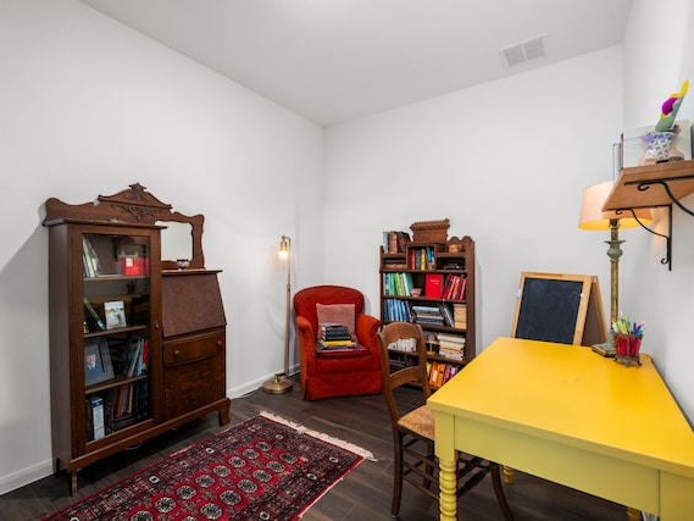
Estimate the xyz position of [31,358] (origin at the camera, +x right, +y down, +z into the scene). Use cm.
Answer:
(-188, 58, 202)

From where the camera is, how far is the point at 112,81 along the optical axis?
95.9 inches

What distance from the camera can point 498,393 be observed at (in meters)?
1.24

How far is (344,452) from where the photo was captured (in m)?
2.36

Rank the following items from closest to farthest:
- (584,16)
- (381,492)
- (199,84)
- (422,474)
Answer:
(422,474), (381,492), (584,16), (199,84)

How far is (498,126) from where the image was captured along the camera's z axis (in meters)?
3.36

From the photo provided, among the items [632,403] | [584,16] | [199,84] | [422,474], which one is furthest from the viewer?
[199,84]

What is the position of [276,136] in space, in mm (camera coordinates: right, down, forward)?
(-769, -1343, 3785)

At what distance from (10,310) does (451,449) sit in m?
2.43

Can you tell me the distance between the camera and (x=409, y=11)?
2.42m

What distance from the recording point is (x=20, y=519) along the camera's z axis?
1.73m

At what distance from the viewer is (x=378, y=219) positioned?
13.3ft

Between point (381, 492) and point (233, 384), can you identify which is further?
point (233, 384)

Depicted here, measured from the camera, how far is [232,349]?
3280 mm

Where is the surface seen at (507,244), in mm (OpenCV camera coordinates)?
(1466, -146, 3300)

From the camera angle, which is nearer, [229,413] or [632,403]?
[632,403]

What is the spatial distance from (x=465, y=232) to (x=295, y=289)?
1.90 metres

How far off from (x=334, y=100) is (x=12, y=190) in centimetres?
286

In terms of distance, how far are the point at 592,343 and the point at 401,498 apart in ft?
6.01

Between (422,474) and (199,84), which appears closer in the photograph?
(422,474)

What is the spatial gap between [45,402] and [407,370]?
2185 mm

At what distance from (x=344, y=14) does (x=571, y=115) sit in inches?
80.5

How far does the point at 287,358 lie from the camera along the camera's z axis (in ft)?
12.4
